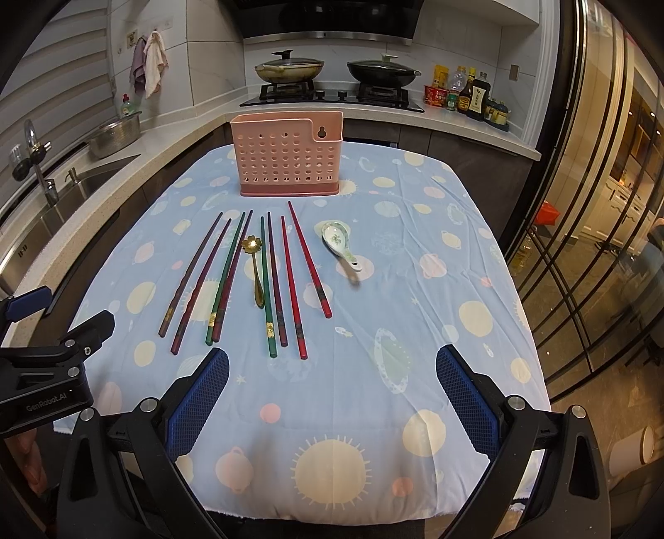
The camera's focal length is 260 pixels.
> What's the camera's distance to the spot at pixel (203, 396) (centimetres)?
~8.4 centimetres
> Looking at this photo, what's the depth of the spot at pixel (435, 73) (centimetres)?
~97.7 centimetres
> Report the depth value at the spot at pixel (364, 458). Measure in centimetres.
~18.3 centimetres
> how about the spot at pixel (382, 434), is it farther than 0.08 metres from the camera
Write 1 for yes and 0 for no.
1
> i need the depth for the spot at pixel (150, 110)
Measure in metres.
~0.724 metres
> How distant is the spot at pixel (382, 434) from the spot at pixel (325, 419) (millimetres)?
~54 millimetres
